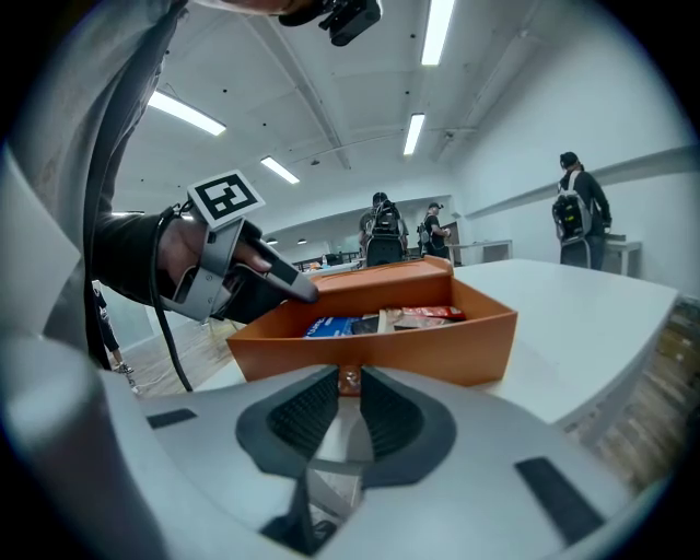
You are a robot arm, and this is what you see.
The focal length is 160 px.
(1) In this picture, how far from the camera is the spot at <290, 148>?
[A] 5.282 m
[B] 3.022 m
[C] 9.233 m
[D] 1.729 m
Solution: [B]
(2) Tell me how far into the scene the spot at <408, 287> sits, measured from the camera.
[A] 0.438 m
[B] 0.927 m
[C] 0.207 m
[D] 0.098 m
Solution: [C]
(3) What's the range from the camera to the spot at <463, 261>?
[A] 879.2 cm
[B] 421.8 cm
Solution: [B]
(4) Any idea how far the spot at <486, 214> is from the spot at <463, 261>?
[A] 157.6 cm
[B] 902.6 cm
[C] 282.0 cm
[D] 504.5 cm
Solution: [A]
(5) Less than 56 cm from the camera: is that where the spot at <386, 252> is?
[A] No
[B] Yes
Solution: [A]
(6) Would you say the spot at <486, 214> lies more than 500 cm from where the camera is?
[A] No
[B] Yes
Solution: [A]
